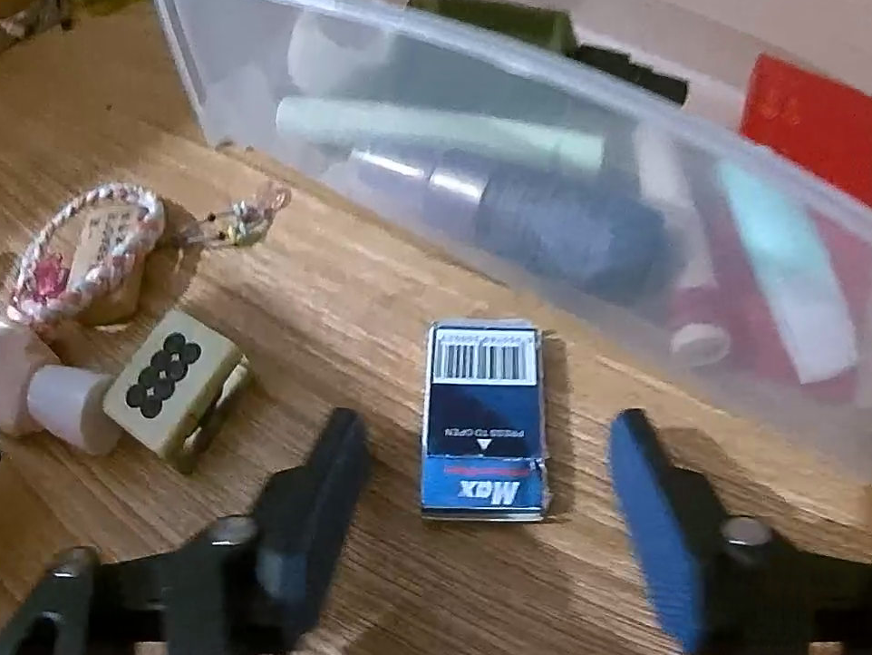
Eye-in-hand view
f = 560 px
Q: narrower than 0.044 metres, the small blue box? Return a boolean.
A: true
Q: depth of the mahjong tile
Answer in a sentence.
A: Relative to the camera, the mahjong tile sits at a depth of 0.119 metres.
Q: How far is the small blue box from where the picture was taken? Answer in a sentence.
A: From the viewpoint of this photo, the small blue box is 0.125 metres away.
